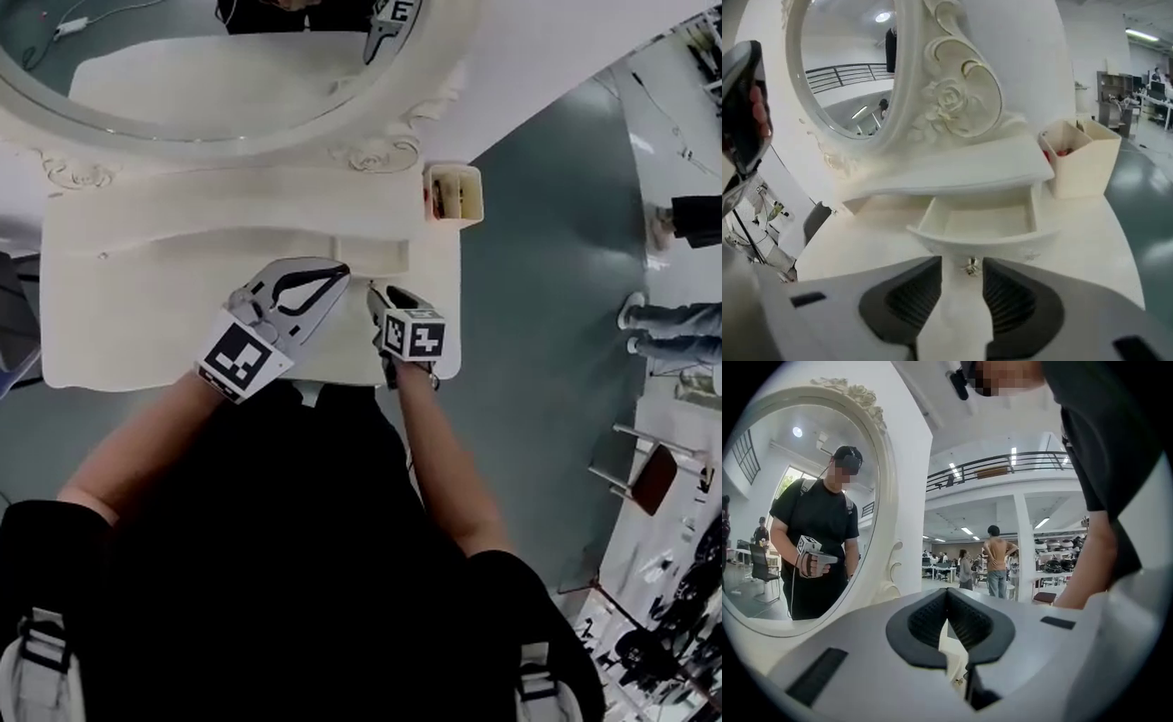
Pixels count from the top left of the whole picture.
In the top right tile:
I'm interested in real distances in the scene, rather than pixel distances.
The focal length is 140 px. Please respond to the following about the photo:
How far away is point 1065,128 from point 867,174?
581 mm

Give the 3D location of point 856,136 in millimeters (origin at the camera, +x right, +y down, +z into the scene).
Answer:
(-292, -143, 401)

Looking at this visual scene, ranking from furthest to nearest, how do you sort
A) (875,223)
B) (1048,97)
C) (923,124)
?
(875,223) → (923,124) → (1048,97)

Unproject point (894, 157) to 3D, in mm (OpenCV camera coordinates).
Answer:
(-145, -63, 365)

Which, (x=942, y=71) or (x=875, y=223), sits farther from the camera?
(x=875, y=223)

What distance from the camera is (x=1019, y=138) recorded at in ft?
0.784

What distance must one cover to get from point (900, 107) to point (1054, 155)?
0.312 meters

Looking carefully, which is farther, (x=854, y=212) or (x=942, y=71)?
(x=854, y=212)

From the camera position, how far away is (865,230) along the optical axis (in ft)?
1.284

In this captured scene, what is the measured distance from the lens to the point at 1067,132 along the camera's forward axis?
22.6cm

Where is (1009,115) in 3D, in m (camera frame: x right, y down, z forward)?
(0.114, -0.126, 0.233)

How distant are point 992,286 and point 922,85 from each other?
31.1 centimetres

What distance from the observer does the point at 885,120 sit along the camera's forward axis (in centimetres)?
30.0

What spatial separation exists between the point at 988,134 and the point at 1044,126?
118 mm

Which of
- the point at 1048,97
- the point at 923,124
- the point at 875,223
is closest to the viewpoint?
the point at 1048,97

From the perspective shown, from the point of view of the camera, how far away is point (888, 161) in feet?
1.242

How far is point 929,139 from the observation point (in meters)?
0.305

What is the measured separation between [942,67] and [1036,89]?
170 mm

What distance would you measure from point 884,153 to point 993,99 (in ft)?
0.974

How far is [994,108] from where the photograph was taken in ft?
0.753

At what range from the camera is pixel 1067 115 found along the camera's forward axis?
0.204 meters

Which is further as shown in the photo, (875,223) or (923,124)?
(875,223)

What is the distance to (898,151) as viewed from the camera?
0.350 m
